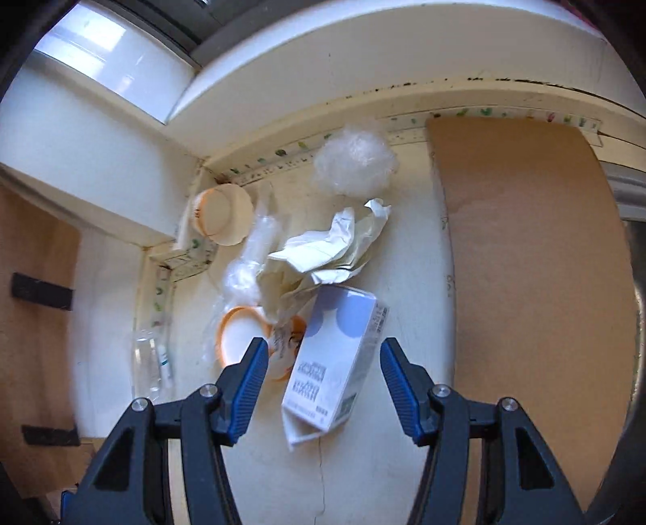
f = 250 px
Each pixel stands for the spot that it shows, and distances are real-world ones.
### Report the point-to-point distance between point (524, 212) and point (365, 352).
~13.9 cm

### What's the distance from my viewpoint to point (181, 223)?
~23.3 cm

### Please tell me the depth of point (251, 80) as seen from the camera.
~15.1 cm

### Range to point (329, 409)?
~12.0 cm

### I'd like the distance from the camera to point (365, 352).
~13.6 cm

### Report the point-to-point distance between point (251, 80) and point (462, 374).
~26.2 cm

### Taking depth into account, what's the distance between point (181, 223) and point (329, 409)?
~23.2 cm

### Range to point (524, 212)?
~11.9 cm

